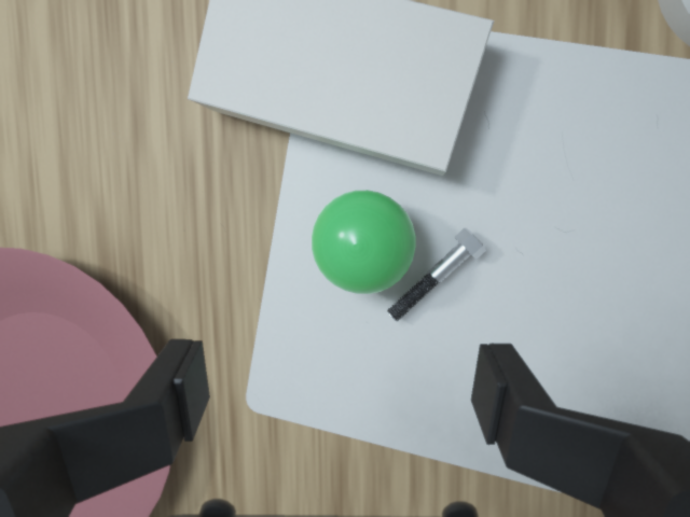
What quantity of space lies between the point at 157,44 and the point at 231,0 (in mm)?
72

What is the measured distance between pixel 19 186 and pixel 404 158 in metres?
0.263

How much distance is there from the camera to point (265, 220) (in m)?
0.288

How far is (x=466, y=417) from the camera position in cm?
28.1

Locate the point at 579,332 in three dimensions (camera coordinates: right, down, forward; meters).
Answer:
(0.136, 0.043, 0.265)

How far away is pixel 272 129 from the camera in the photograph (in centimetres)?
28.1

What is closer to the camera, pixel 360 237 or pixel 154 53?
pixel 360 237

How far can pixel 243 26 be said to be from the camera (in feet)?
0.794

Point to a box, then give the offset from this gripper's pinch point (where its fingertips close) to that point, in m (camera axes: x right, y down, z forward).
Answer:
[345,72], offset (0.001, -0.124, 0.123)

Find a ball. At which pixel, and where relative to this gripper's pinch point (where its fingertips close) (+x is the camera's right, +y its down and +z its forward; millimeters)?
[363,241], offset (10, -36, 109)

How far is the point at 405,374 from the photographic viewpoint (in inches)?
11.19

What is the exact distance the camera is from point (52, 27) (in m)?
0.295

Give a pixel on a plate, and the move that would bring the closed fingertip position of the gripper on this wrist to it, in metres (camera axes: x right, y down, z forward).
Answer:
(69, 358), offset (-0.189, 0.041, 0.203)

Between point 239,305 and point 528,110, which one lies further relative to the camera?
point 239,305

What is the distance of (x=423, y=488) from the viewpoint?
0.956 feet

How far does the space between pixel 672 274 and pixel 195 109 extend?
0.295 meters

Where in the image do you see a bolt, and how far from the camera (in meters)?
(439,273), 0.262 meters

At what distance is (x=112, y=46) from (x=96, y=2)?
29 millimetres

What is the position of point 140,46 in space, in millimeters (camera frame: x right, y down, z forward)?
(-128, -133, 288)

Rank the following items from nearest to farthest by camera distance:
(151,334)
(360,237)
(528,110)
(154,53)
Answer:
(360,237) → (528,110) → (154,53) → (151,334)

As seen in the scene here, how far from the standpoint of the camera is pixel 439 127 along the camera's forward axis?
232 mm
